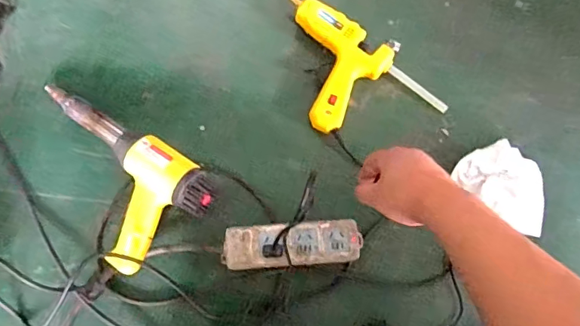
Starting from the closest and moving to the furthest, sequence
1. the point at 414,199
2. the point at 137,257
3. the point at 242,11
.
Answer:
the point at 414,199, the point at 137,257, the point at 242,11

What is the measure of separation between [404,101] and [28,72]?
58.4cm

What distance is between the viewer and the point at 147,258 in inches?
24.40

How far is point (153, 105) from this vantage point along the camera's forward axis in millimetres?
699

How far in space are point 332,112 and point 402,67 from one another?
15.1 centimetres

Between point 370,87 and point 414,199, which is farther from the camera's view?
point 370,87

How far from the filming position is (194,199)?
23.70 inches

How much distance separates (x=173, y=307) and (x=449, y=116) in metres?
0.484

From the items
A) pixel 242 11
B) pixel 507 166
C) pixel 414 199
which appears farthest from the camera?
pixel 242 11

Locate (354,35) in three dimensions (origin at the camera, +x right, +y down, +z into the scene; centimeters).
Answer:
(9.5, -18.8, 68.4)

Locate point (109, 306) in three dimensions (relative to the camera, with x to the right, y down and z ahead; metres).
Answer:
(-0.238, 0.189, 0.612)

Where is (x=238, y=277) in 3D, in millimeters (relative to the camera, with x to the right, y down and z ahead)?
(-70, 155, 631)

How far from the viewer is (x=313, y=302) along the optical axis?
2.059 ft

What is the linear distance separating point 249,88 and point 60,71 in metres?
0.295

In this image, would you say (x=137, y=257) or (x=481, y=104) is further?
(x=481, y=104)

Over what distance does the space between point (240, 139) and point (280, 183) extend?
0.293 ft

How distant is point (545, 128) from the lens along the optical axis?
2.280 feet

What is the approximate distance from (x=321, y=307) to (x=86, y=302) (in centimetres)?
30.8

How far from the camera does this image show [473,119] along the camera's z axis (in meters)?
0.696

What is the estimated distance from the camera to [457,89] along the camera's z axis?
71.6 cm

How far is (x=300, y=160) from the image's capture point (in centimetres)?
68.2

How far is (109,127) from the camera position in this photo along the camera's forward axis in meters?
0.646

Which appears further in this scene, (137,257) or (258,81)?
(258,81)
